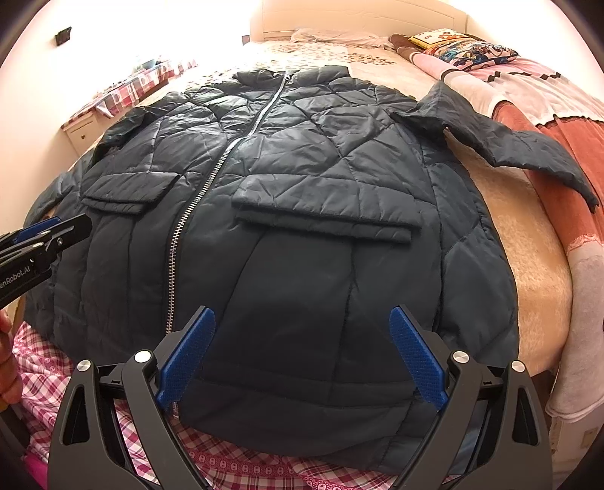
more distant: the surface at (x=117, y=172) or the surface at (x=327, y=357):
the surface at (x=117, y=172)
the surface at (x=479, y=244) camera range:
15.4 cm
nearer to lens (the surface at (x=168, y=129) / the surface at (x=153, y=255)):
the surface at (x=153, y=255)
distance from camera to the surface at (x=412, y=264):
14.3 cm
